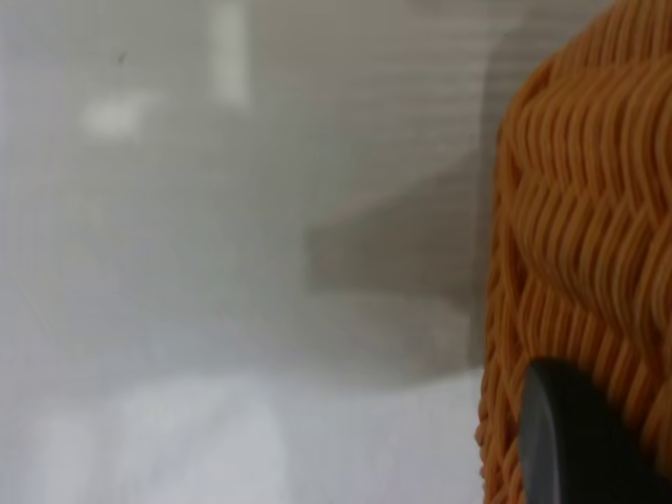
* **the surface at (108, 206) range from camera:** 16.6 centimetres
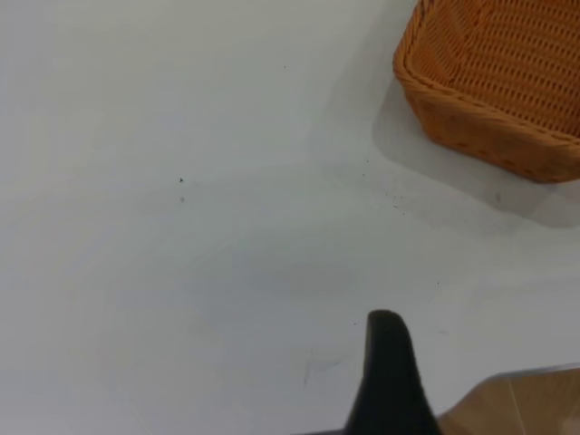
* **the surface at (438, 334) range from camera:** 43.3 centimetres
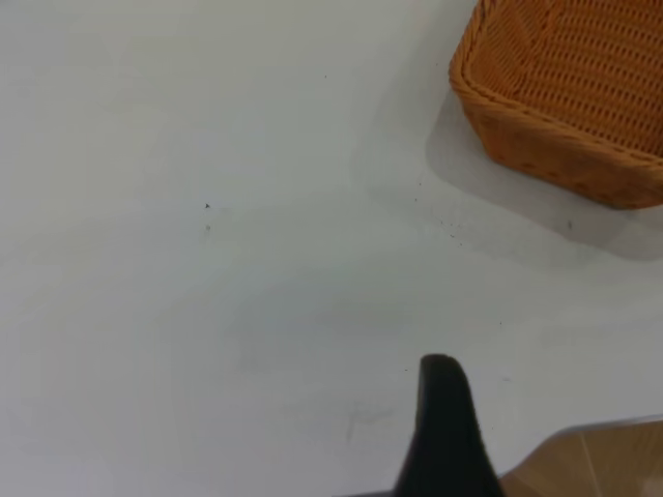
* **the surface at (494, 191) range from camera:** 50.0 centimetres
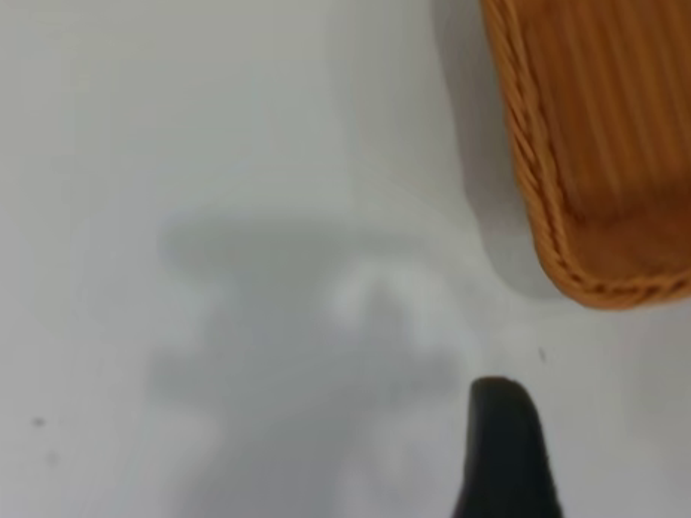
* **the surface at (340, 264) range from camera:** 50.7 centimetres
